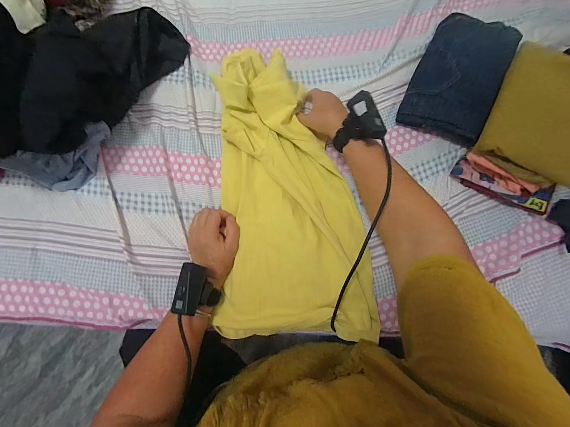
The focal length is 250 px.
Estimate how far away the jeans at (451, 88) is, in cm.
48.3
